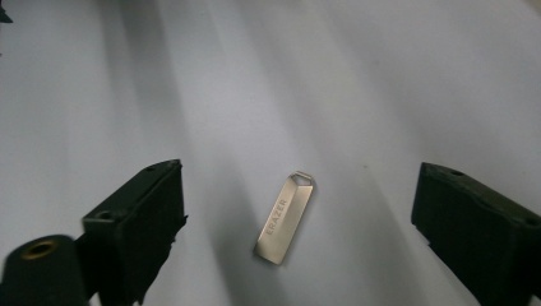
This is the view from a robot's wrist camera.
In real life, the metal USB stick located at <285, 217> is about four centimetres long.
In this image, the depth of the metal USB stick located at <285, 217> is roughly twelve centimetres.
